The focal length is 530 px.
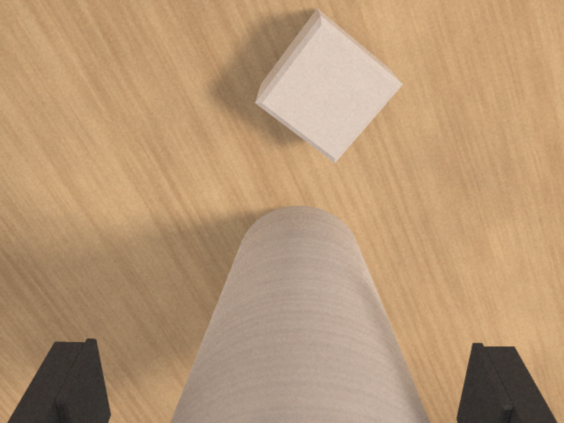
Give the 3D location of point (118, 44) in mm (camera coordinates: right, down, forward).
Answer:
(-52, -53, 167)

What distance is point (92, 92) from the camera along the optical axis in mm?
174

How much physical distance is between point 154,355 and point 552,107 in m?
0.176

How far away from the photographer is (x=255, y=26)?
164 mm

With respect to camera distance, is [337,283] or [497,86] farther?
[497,86]

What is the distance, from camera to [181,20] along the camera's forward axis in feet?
0.538

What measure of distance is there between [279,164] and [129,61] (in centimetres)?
5.9

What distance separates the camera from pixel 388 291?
8.01 inches

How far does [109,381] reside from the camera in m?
0.227

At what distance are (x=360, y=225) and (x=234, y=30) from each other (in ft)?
0.262

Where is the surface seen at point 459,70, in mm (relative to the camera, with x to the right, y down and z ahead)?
(56, -45, 168)

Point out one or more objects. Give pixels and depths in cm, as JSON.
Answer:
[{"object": "cup", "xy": [300, 334], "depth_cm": 11.2}, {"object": "block", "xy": [327, 86], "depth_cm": 14.3}]

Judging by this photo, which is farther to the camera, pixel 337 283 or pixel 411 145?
pixel 411 145

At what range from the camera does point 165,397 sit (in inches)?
9.04

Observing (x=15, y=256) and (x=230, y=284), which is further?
(x=15, y=256)

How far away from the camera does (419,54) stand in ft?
0.545

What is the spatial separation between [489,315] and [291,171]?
0.321ft

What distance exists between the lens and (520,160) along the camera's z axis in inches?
7.09
